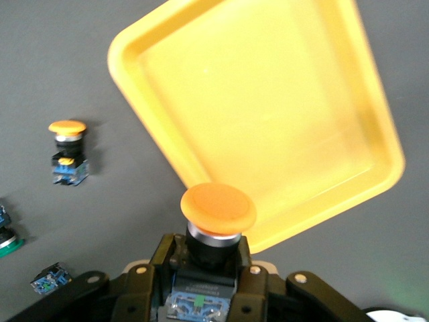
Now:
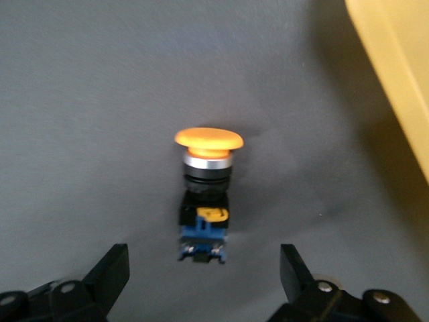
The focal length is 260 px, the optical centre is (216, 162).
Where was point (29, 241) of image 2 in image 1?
out of view
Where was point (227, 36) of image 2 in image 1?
[78, 76]
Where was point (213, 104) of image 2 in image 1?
[74, 109]
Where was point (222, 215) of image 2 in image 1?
[73, 163]
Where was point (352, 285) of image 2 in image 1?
[161, 208]
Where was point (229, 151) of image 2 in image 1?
[79, 133]
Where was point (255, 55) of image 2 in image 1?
[93, 86]
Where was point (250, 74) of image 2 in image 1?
[91, 95]
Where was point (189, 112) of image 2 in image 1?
[63, 112]
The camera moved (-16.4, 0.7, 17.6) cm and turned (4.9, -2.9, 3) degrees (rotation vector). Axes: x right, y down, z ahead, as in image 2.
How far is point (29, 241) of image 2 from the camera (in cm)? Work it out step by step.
Match in image 1: out of view, so can't triangulate
Depth by eye ~ 19.1 cm
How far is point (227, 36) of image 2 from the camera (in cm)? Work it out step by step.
Match in image 1: (78, 76)
Lens distortion: small
With the camera's turn undone = (78, 76) rotated by (-4.9, 2.9, -3) degrees = (94, 108)
Disparity in x = 94 - 227 = -133 px
Pixels from centre = 94 - 216 = -122 px
Depth = (focal length * move right - pixels from centre * move ahead) / disparity = (260 * (-16.4) - (-122) * 17.6) / (-133) = (-4264 - (-2147.2)) / (-133) = -2116.8 / (-133) = 15.9 cm
